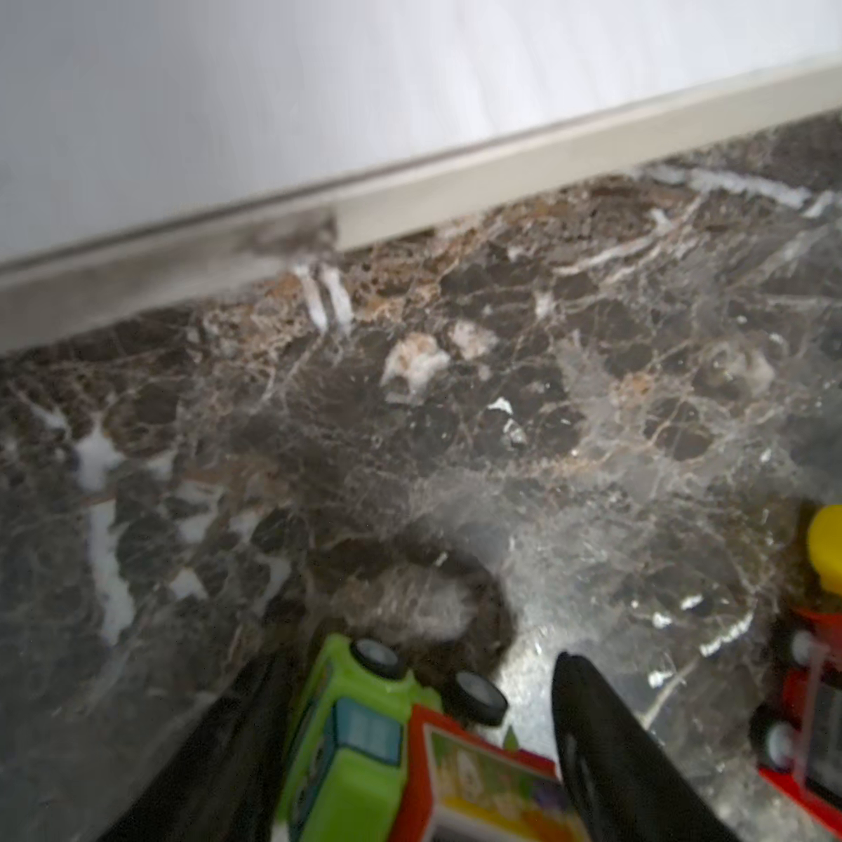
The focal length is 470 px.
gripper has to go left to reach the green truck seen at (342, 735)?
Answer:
Yep
